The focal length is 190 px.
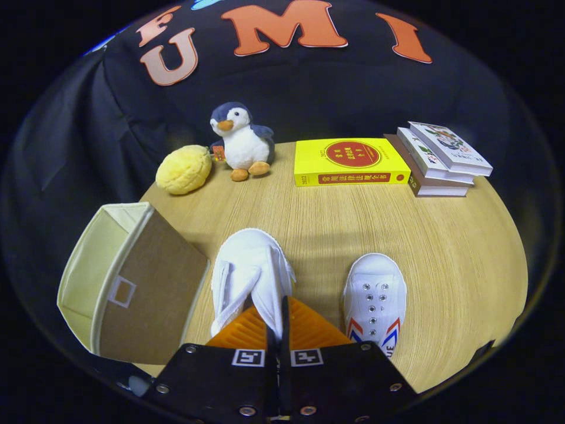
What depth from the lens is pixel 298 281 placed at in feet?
0.890

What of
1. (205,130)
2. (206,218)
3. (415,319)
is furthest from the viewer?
(205,130)

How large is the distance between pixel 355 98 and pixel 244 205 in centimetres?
50.1

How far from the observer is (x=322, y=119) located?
56.3 centimetres

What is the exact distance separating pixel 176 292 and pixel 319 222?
0.889 feet

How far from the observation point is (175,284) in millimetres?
232

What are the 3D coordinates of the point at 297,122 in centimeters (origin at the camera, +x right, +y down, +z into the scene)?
(5.2, -34.9, 59.4)

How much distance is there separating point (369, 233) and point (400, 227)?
2.46 inches

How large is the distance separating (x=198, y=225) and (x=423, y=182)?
19.32 inches

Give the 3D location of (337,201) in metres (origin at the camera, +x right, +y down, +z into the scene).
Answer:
(0.107, -0.024, 0.366)

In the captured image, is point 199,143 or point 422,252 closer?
point 422,252

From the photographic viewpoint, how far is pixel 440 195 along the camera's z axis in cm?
31.9

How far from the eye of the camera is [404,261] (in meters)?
0.253

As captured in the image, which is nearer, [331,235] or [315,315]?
[315,315]

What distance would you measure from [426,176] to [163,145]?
106.1cm

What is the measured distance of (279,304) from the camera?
0.113 metres

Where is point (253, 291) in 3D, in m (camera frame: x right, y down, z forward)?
(-0.020, 0.063, 0.123)

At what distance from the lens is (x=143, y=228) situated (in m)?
0.187

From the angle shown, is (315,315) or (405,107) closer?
(315,315)

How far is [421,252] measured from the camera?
0.834ft

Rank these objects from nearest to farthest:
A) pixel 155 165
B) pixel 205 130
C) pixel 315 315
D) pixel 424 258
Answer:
pixel 315 315
pixel 424 258
pixel 205 130
pixel 155 165

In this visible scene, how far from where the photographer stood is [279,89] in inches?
19.77

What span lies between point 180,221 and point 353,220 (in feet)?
1.247
